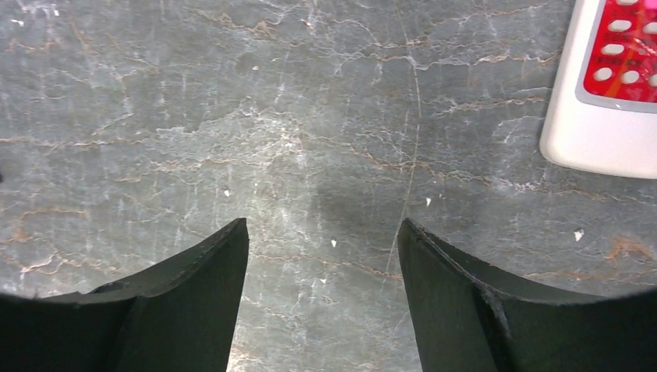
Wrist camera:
the white remote control forward separation from fingertips along the approach axis: 25 mm.
the white remote control left/right from fingers: Right 119 mm.
